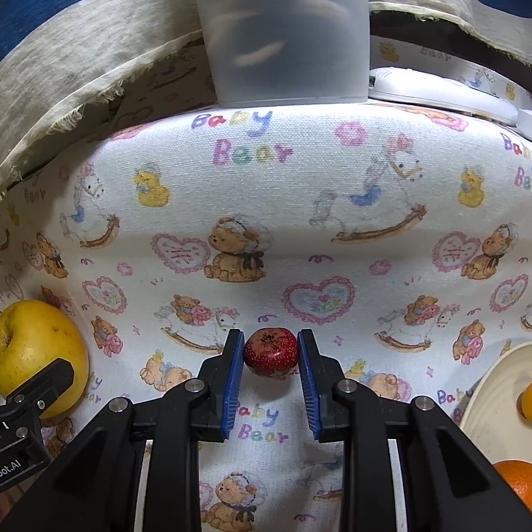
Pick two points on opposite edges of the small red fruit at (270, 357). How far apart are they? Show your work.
Physical size: about 2.3 cm
Endpoints: (270, 327), (270, 377)
Size in pixels = 377 - 327 = 50 px
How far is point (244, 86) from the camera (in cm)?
8.5
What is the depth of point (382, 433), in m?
0.054
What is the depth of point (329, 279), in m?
0.118
